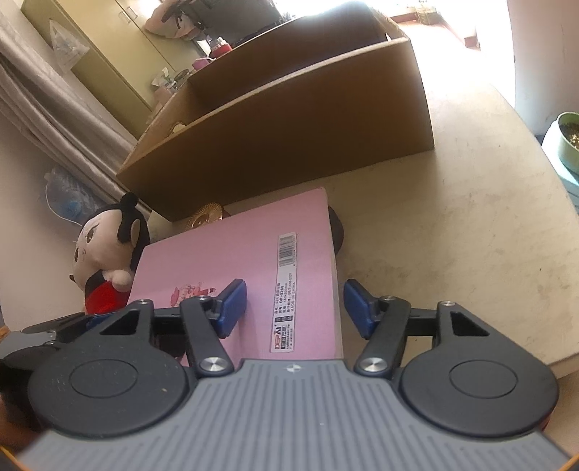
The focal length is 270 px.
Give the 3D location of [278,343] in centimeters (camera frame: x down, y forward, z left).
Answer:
(5.3, 12.1, 0.7)

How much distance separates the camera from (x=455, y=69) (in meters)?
0.28

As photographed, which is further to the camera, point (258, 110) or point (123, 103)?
point (123, 103)

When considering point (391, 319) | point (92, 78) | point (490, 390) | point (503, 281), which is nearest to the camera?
point (490, 390)

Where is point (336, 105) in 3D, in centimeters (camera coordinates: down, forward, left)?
(-10.5, 21.0, -3.5)

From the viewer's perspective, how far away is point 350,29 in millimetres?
343

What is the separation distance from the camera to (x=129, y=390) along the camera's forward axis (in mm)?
43

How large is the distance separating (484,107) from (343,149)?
17.2 cm

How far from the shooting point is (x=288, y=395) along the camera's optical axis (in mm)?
51

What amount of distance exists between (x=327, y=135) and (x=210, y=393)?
230 mm

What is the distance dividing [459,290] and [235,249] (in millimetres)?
149

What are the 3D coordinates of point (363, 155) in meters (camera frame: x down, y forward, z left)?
(-0.072, 0.248, -0.066)

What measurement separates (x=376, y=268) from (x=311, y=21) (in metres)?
0.40

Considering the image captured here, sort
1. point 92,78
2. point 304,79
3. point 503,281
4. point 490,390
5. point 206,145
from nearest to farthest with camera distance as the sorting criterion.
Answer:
point 490,390, point 503,281, point 304,79, point 206,145, point 92,78

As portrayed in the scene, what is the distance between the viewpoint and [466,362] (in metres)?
0.05

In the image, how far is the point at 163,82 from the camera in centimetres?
126.3

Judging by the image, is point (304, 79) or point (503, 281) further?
point (304, 79)

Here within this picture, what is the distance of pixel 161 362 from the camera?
2.19 inches

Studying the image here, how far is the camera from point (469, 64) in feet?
0.89

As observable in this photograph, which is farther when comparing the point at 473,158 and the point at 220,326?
the point at 473,158

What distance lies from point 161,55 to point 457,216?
1.81m

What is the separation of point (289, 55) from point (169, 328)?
473 millimetres

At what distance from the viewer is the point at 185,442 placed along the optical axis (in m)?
0.04
